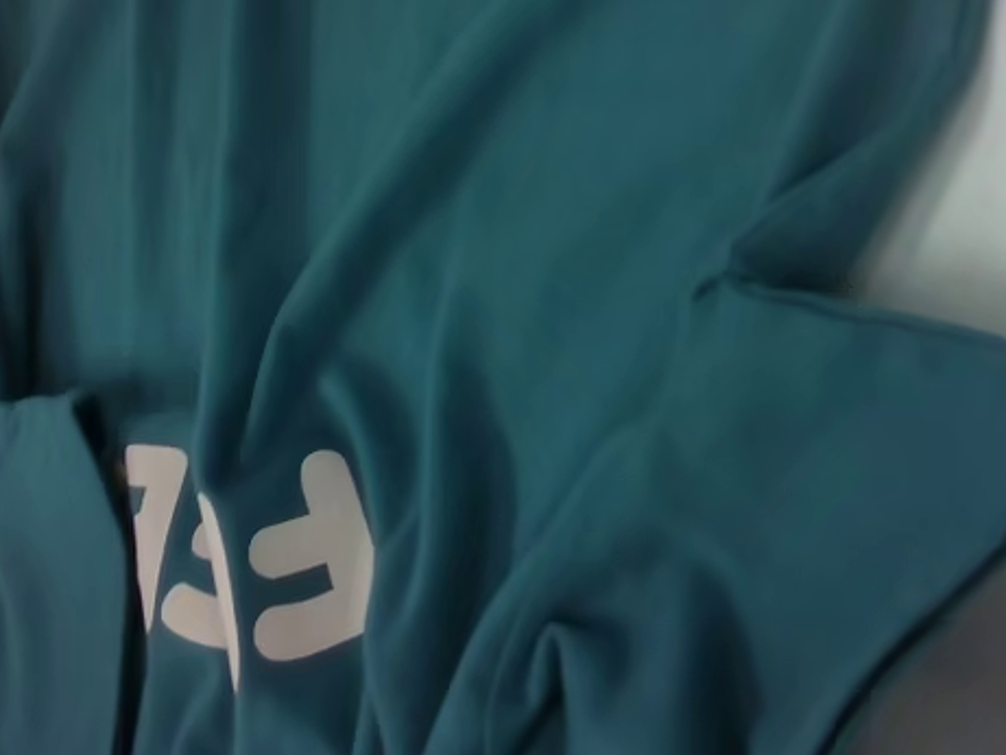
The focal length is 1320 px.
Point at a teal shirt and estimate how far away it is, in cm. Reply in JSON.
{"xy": [459, 84], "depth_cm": 32.3}
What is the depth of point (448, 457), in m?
0.305
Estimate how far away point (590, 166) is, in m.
0.292
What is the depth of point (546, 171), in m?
0.300
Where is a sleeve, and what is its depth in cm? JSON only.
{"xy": [836, 463], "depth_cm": 23.5}
